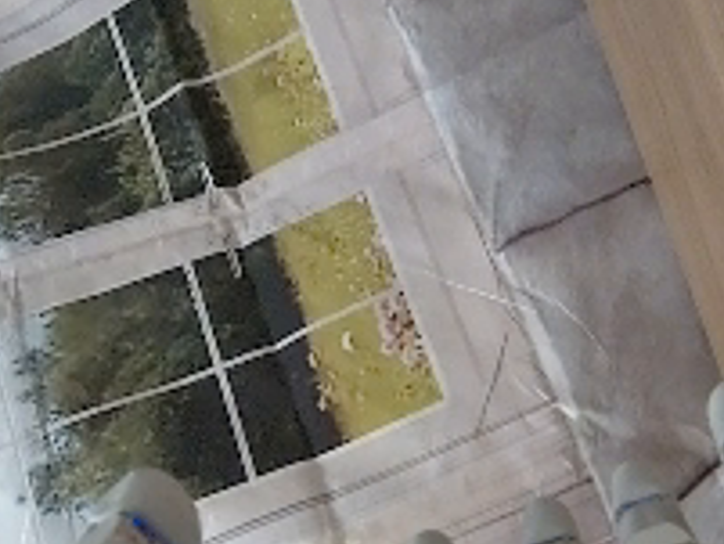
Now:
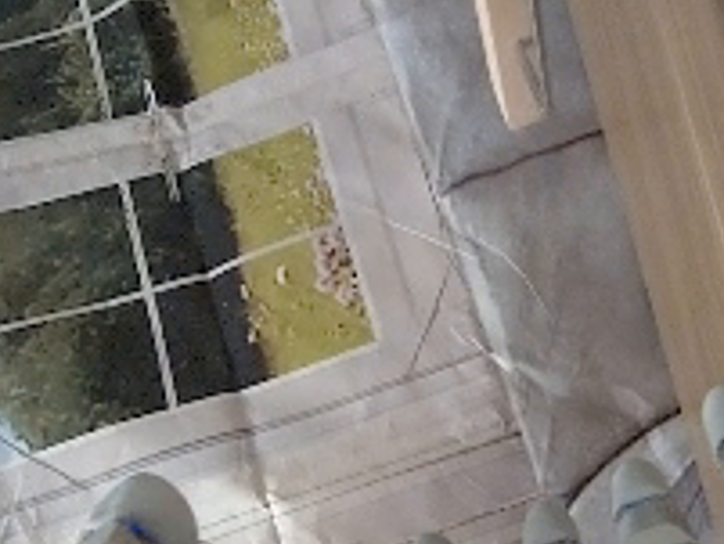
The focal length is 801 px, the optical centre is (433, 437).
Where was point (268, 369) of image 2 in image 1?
[341, 434]
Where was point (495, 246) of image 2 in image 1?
[552, 298]
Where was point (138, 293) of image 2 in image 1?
[210, 369]
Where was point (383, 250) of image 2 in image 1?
[444, 310]
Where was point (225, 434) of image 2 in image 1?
[304, 502]
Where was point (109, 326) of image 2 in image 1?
[184, 403]
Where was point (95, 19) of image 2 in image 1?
[149, 108]
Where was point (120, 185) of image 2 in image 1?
[185, 266]
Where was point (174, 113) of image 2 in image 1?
[231, 193]
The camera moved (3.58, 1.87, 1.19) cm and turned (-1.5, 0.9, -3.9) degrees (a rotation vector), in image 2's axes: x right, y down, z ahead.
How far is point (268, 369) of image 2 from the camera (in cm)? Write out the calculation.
Same point in image 1: (341, 434)
Lens distortion: small
With the camera's turn undone = (341, 434) rotated by (1.5, -0.9, 3.9) degrees = (329, 406)
Parallax in x = 329 - 268 = 61 px
Pixels from centre = 329 - 433 = -104 px
Depth = (focal length * move right - pixels from centre * move ahead) / parallax = (801 * 3.58 - (-104) * 1.19) / 61 = (2867.58 - (-123.76)) / 61 = 2991.34 / 61 = 49.0 cm
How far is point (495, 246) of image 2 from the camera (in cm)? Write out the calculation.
Same point in image 1: (552, 298)
Lens distortion: small, but non-square pixels can throw off triangulation
Estimated depth ≈ 49.4 cm
